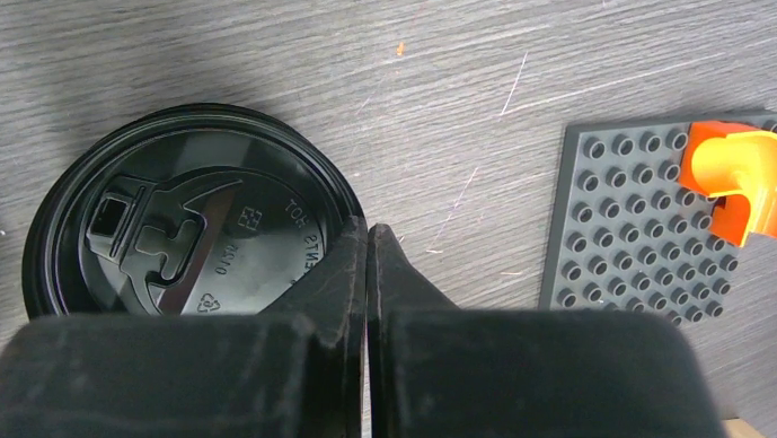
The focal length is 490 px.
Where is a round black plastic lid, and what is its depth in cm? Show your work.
Location: (188, 219)
Edge pixels: (37, 212), (359, 207)
Apparent size = √((359 - 37)² + (212 - 207)²) = 322 px
True size ≈ 8.7 cm
Distance from the camera = focal length × true size / apparent size = 490 × 8.7 / 322 = 13.2 cm
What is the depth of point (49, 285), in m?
0.13
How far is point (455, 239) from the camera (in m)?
0.23
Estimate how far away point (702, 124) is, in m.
0.23
